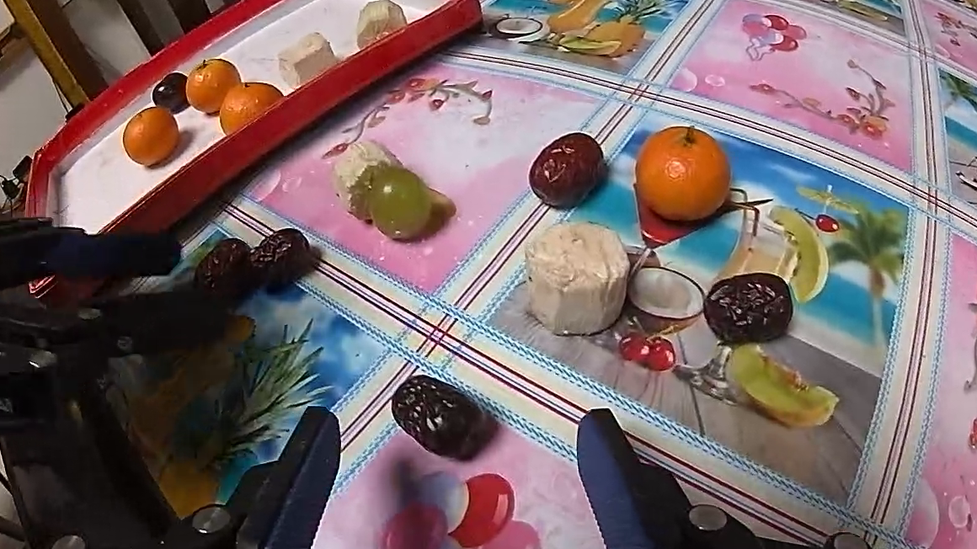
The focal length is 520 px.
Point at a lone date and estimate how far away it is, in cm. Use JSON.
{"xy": [440, 418], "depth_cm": 13.1}
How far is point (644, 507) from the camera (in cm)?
7.7
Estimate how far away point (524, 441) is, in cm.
13.9
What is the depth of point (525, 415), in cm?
14.3
